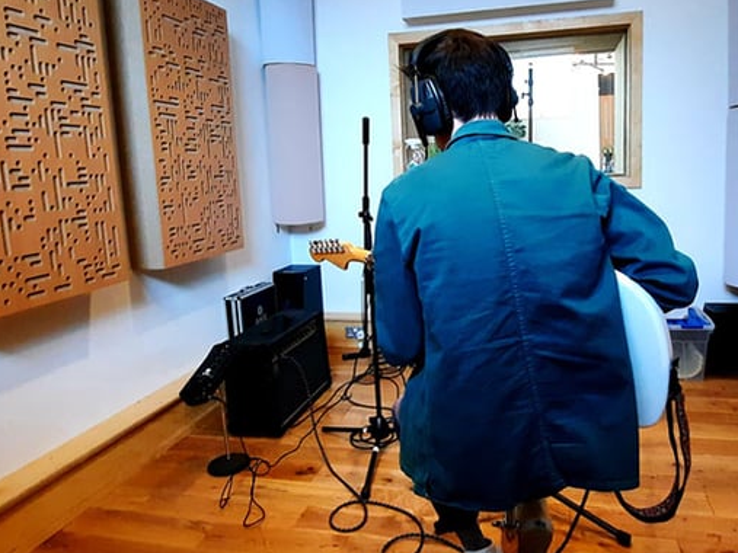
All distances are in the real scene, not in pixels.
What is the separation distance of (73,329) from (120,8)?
1.18 meters

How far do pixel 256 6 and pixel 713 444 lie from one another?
3.18m

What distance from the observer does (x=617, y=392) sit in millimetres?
1035

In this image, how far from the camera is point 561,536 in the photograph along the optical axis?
75.6 inches

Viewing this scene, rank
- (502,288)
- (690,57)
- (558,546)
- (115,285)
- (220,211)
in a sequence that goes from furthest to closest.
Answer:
(690,57) → (220,211) → (115,285) → (558,546) → (502,288)

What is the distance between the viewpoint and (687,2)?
3424 millimetres

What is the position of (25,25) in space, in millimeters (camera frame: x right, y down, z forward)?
(-1007, -735, 1860)

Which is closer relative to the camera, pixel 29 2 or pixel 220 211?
pixel 29 2

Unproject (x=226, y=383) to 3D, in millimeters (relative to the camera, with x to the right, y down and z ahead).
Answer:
(-620, 465, 2745)

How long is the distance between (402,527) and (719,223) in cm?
261

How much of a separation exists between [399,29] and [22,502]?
311 cm

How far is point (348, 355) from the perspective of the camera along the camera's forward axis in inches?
150

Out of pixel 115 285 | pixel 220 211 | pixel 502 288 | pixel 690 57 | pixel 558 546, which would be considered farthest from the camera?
pixel 690 57

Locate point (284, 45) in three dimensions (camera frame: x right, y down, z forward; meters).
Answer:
(-0.48, -1.31, 3.63)

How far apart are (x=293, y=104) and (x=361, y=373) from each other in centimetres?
159

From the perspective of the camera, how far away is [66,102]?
2.02m

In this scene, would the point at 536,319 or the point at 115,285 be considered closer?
the point at 536,319

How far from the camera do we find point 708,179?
11.5 feet

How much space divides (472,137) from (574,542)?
1.37 metres

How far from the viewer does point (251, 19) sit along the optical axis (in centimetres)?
357

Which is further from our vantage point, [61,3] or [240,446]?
[240,446]

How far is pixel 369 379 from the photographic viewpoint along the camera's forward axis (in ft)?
11.2

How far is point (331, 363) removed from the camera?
3.81 metres
